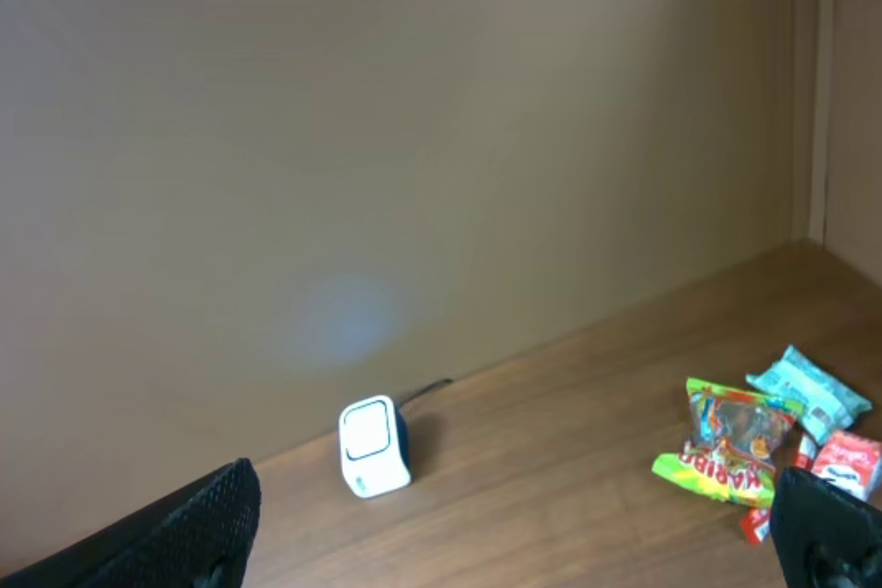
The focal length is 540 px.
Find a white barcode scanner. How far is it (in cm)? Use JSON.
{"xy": [372, 427], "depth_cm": 78.9}
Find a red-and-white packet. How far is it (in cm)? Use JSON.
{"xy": [846, 466], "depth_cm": 57.0}
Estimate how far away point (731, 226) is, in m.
0.870
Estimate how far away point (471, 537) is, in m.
0.691
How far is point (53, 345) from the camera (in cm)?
71.3
